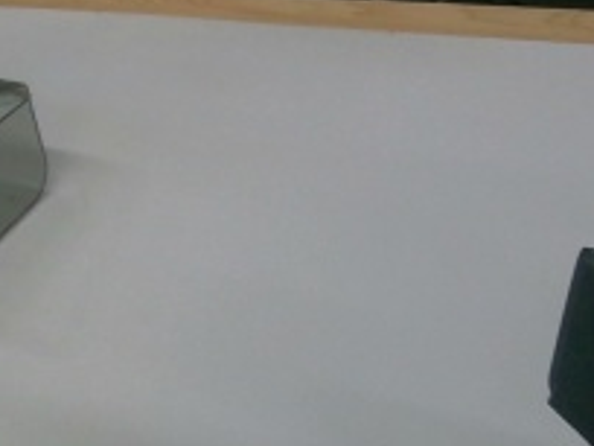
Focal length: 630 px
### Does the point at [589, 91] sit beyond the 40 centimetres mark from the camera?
No

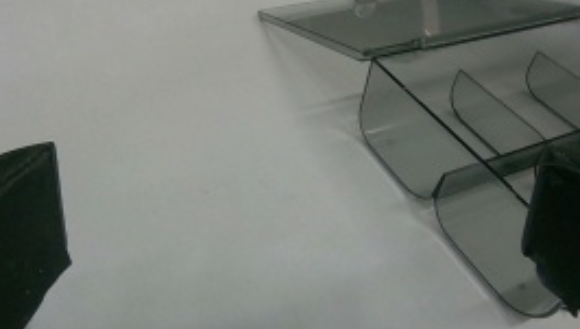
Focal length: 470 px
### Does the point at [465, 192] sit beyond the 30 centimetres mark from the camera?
No

